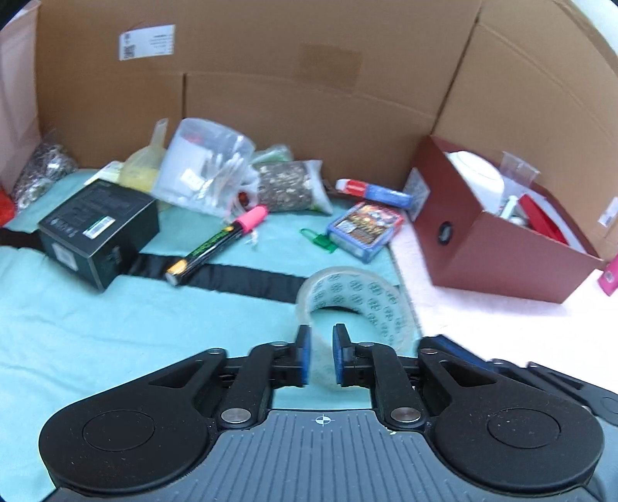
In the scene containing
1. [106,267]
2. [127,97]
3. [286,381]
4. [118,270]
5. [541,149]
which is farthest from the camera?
[541,149]

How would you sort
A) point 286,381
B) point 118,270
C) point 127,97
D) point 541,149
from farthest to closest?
point 541,149 → point 127,97 → point 118,270 → point 286,381

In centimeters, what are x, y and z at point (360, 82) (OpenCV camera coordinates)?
(5.0, -22.3, 30.5)

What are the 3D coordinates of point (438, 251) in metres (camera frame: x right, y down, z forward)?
(0.131, -0.012, 0.302)

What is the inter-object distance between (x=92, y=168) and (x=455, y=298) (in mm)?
556

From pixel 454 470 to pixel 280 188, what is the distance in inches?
12.66

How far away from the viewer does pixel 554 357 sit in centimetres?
26.5

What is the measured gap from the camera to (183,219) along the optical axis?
0.982 ft

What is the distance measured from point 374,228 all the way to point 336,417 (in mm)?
285

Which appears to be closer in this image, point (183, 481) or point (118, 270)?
point (183, 481)

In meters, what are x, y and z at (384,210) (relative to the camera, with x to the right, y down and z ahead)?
(0.082, -0.067, 0.359)

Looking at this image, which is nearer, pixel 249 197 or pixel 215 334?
pixel 215 334

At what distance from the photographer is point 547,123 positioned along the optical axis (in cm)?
32.2

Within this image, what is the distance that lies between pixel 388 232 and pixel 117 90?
0.408 metres

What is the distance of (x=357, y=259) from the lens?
1.037 ft

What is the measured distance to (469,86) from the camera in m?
0.302

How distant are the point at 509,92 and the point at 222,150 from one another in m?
0.397

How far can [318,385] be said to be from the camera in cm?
19.5

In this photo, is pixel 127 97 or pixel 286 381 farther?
pixel 127 97

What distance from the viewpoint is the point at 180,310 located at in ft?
0.717

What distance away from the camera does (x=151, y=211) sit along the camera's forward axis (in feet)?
0.813

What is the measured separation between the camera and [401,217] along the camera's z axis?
0.356 m

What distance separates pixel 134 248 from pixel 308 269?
178 millimetres
